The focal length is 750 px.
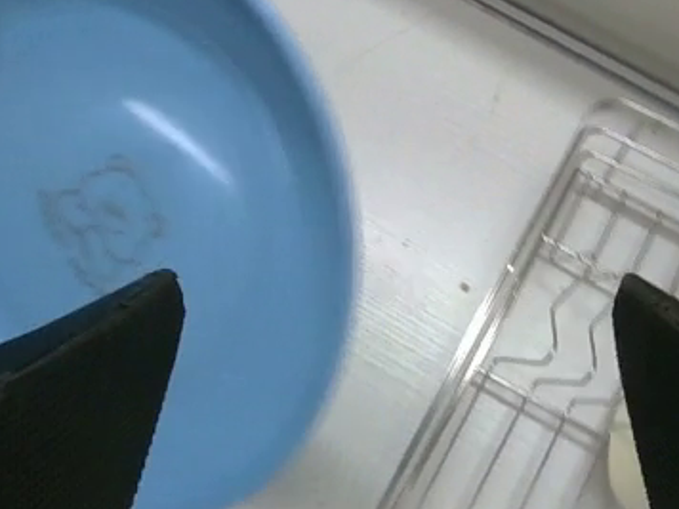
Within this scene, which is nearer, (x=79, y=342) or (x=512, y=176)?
(x=79, y=342)

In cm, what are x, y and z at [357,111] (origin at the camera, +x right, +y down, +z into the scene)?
(1.5, -11.6, 60.1)

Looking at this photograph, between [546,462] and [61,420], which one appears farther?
[546,462]

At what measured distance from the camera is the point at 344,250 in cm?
20.4

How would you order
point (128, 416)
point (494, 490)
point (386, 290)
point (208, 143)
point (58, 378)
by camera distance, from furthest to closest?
point (386, 290)
point (494, 490)
point (208, 143)
point (128, 416)
point (58, 378)

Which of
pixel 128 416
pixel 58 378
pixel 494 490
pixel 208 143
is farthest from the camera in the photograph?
pixel 494 490

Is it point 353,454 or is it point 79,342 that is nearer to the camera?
point 79,342

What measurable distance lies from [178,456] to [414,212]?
1.151ft

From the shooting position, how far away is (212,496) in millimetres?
244

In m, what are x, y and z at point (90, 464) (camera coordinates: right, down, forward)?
(-0.037, 0.031, 0.118)

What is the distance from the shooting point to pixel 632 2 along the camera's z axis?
1.785 feet

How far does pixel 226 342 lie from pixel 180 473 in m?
0.046

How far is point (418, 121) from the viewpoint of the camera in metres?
0.595

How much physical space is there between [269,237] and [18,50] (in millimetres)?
111

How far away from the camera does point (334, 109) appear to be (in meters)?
0.603

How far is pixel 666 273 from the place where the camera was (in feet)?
1.787

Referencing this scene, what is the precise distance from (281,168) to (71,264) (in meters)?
0.096

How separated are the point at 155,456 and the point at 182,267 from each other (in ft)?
0.212

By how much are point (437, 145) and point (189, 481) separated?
394 mm

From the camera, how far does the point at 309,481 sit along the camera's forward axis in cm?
52.6

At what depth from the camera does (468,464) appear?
1.707 feet

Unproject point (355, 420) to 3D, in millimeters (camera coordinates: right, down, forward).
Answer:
(13, 116, 535)

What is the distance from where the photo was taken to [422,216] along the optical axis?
573 millimetres
